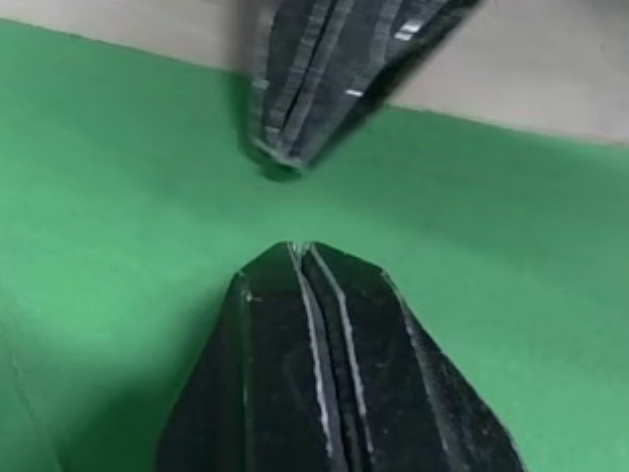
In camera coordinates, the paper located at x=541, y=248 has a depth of 0.12 meters.
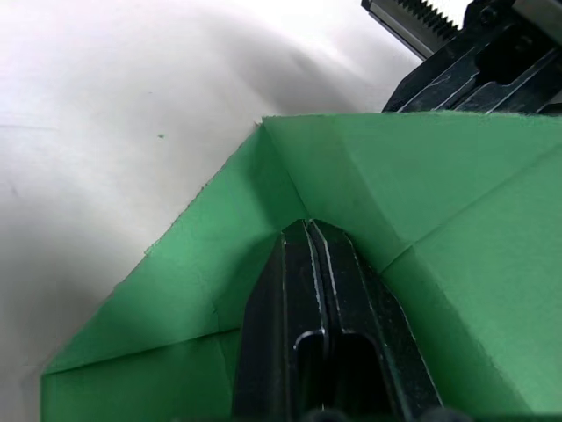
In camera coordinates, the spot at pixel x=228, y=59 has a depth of 0.16 meters.
